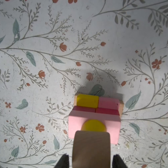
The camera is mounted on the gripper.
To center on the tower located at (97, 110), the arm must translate right.
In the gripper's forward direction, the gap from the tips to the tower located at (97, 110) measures 6.1 cm.
